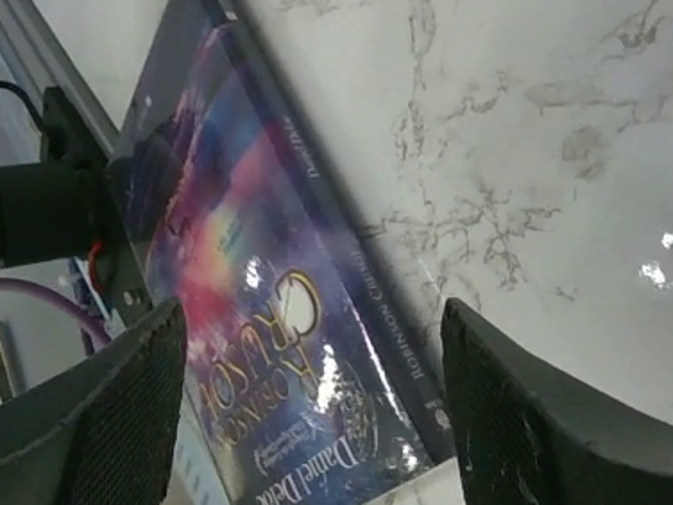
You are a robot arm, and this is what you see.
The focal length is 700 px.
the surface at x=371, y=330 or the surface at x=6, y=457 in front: surface at x=6, y=457
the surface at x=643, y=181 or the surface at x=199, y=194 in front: surface at x=643, y=181
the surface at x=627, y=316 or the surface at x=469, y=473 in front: surface at x=469, y=473
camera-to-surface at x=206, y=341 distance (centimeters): 32
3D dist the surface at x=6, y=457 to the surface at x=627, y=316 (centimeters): 15
